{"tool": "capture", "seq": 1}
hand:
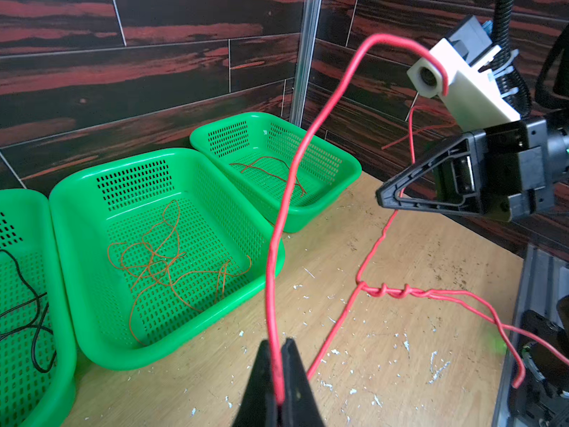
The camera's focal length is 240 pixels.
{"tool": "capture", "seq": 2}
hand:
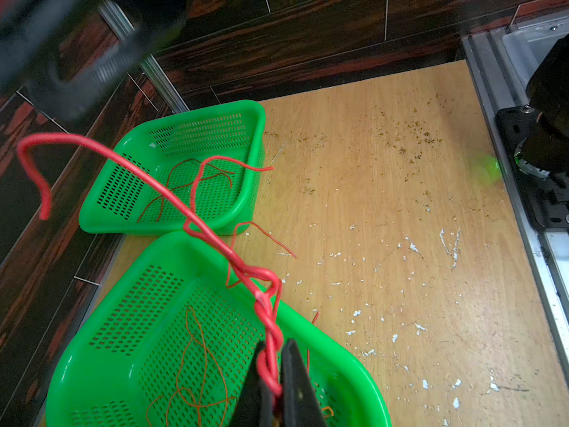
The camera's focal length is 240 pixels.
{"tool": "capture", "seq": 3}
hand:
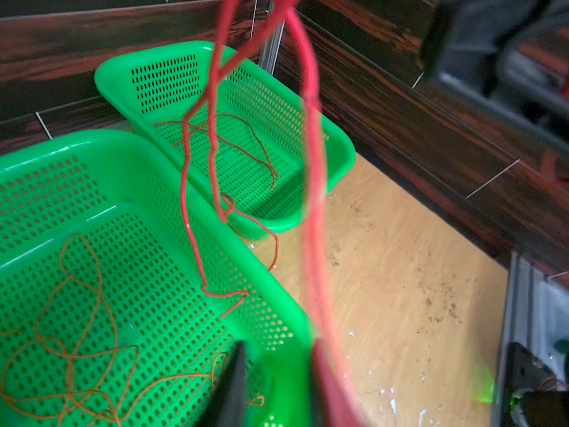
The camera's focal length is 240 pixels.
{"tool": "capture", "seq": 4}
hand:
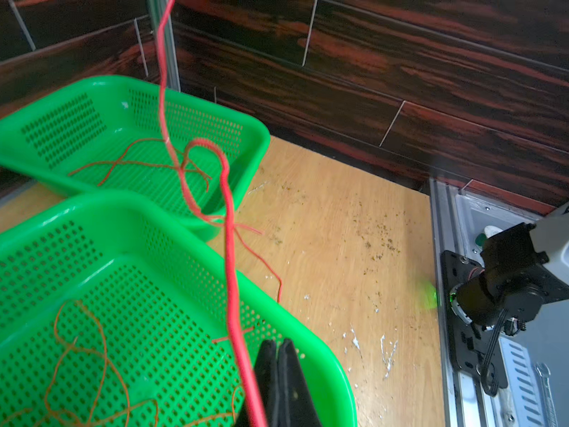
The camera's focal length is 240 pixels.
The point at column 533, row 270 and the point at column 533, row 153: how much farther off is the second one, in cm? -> Roughly 22.6 cm.
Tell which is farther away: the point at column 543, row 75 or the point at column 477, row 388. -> The point at column 543, row 75.
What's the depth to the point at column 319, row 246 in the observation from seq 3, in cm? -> Roughly 40.2 cm.
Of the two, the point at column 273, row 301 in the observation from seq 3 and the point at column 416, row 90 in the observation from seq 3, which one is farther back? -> The point at column 416, row 90 in the observation from seq 3.
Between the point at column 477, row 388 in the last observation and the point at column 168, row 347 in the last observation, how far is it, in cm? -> Roughly 40.9 cm.
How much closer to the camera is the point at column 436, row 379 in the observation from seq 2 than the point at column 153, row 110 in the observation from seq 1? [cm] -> 23.1 cm.
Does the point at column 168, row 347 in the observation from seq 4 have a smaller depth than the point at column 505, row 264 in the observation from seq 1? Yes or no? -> Yes.
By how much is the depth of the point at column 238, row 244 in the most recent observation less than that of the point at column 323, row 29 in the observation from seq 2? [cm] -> 12.0 cm.
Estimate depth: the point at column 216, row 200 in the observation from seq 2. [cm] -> Roughly 48.9 cm.
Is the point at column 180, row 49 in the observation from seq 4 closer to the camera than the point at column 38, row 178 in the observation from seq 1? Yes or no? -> No.
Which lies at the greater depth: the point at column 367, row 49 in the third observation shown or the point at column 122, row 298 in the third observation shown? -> The point at column 367, row 49 in the third observation shown.
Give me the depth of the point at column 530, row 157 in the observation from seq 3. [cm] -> Roughly 43.9 cm.
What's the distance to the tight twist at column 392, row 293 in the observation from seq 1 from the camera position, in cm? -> Roughly 44.2 cm.
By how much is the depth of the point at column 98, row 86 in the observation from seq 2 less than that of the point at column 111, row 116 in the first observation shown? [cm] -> 34.0 cm.
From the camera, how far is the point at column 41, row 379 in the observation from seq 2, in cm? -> Roughly 41.0 cm.
